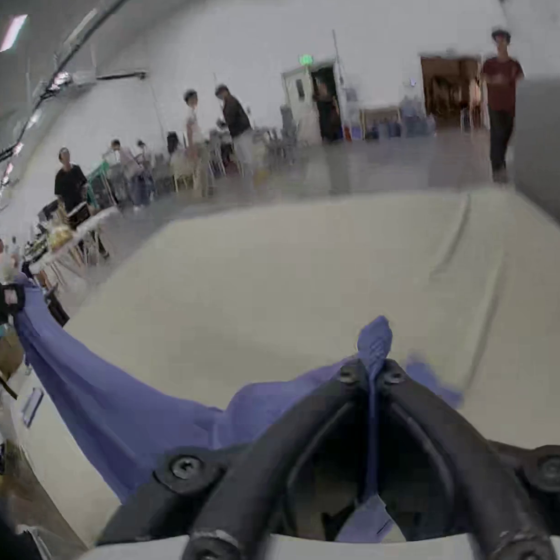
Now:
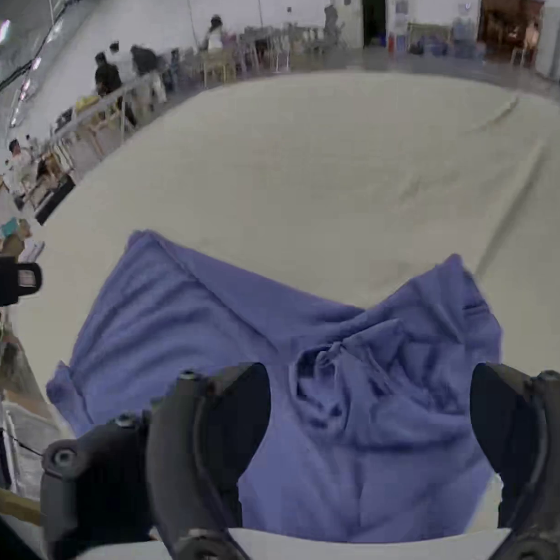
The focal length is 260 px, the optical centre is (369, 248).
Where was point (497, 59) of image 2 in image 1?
[447, 127]
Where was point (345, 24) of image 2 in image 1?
[302, 121]
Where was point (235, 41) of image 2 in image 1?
[201, 146]
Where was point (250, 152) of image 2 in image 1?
[216, 337]
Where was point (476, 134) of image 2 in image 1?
[428, 282]
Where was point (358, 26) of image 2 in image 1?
[314, 121]
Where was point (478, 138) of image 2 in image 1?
[429, 289]
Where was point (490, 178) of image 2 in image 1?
[441, 350]
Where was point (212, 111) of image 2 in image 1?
[179, 262]
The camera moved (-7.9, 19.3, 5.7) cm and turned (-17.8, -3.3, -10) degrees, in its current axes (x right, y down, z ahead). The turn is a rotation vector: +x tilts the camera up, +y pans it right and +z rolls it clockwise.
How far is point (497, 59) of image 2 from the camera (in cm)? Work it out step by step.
Same point in image 1: (447, 127)
Lens distortion: too large to triangulate
Depth by eye ≈ 514.9 cm
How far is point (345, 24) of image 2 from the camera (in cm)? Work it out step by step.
Same point in image 1: (302, 121)
Lens distortion: too large to triangulate
Depth by eye ≈ 481.2 cm
